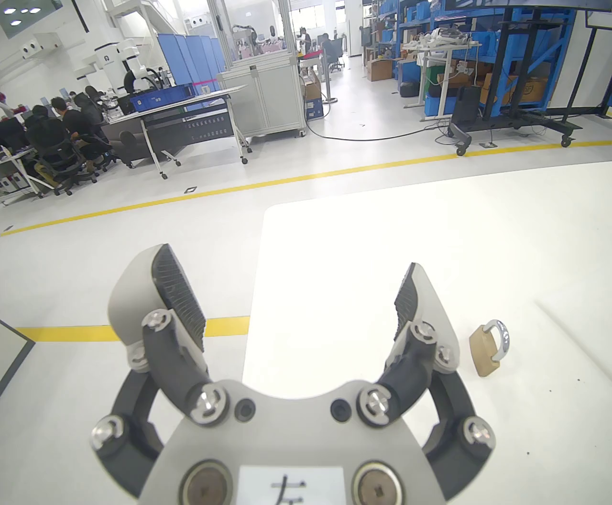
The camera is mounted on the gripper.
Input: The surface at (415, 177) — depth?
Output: 1.83 metres
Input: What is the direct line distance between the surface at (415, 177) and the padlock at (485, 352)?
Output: 1.90 metres
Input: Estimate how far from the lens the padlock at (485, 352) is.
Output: 0.24 metres
